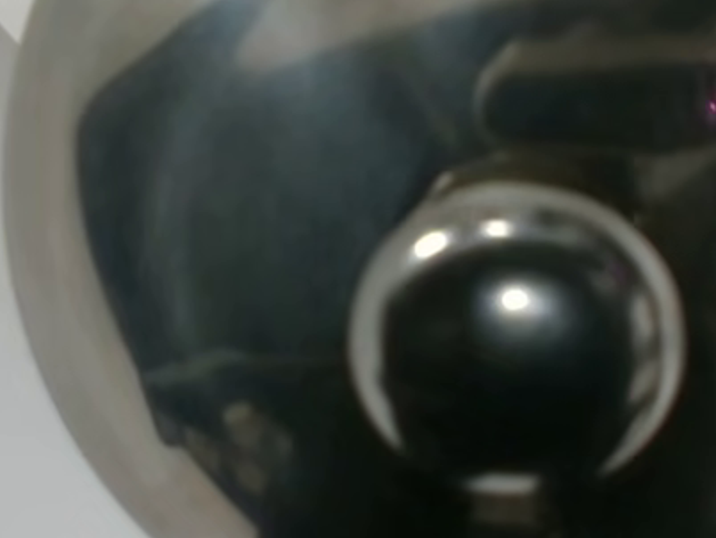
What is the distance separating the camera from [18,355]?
16.35 inches

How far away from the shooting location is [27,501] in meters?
0.414

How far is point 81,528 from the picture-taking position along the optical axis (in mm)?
423

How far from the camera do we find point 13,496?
411 mm

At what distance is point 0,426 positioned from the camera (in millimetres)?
411

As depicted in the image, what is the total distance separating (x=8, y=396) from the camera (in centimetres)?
41.3
